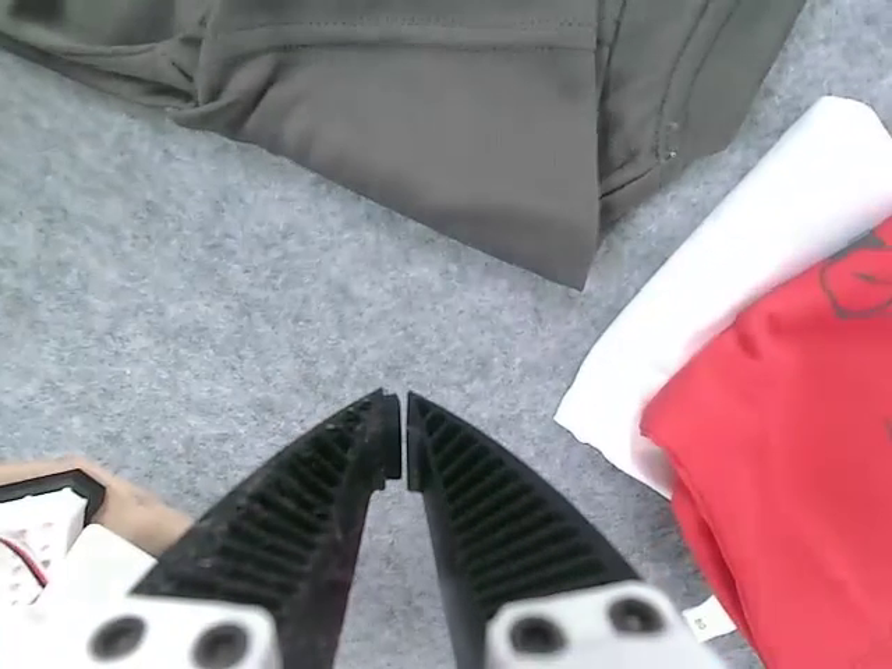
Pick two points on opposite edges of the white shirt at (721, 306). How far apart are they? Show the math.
Real size ~ 14.4 cm
Endpoints: (604, 456), (874, 112)
Apparent size = sqrt((874 - 604)**2 + (456 - 112)**2) = 437 px
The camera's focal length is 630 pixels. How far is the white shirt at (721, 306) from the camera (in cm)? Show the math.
Distance = focal length * real size / apparent size = 630 * 14.4 / 437 = 20.8 cm
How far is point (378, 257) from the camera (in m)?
0.223
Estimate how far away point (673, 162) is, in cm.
21.9
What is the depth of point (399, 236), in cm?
22.1
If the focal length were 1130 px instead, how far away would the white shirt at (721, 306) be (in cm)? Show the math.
Distance = focal length * real size / apparent size = 1130 * 14.4 / 437 = 37.2 cm
